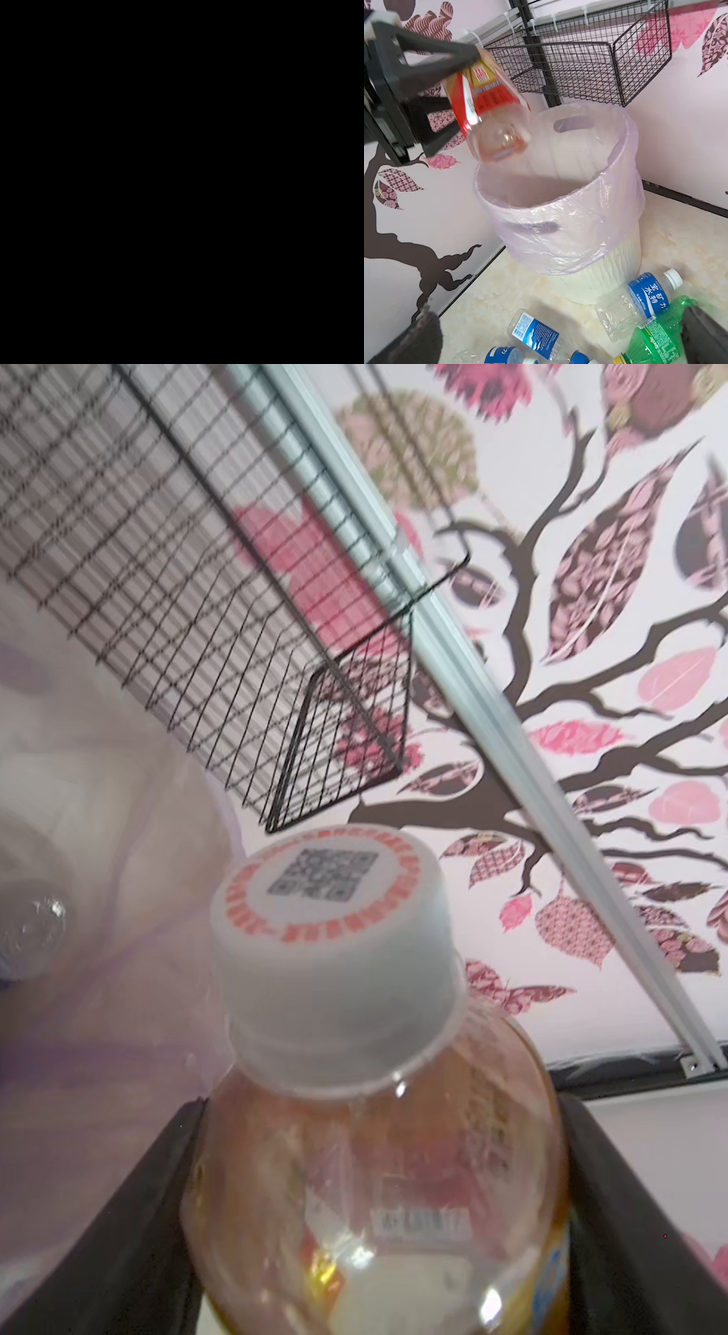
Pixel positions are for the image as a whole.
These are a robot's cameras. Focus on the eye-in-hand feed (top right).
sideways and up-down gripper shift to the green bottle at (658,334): right 15.4 cm and down 28.4 cm
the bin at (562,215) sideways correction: right 0.5 cm
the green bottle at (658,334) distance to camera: 38.2 cm
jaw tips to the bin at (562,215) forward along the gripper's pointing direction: 19.2 cm
